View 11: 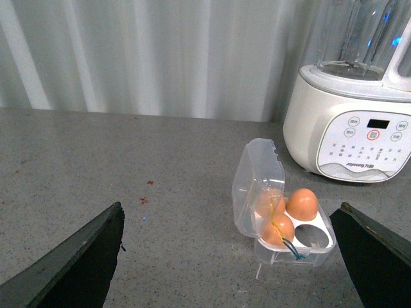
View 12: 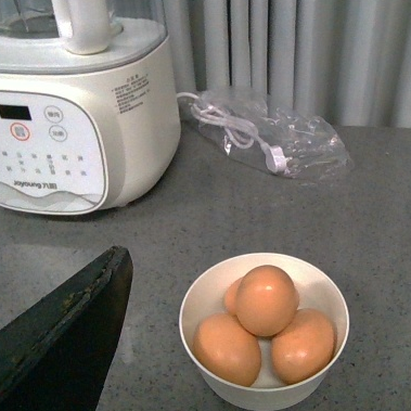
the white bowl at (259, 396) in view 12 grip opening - 0.115 m
